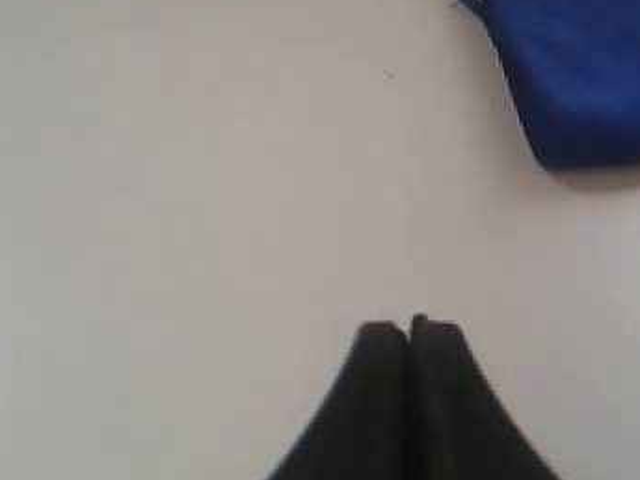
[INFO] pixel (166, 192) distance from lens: 41.0 centimeters
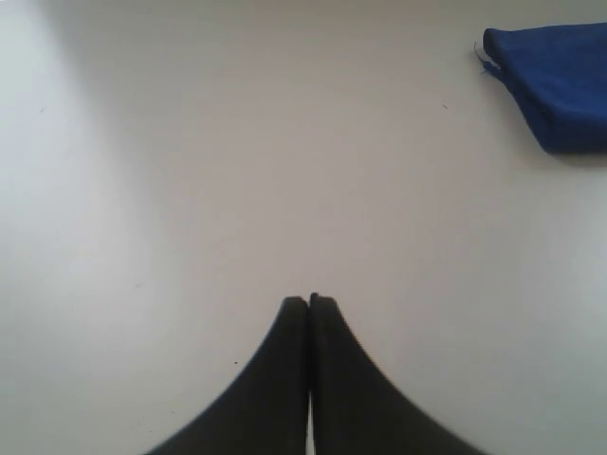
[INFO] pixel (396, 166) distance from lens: 34.9 centimeters
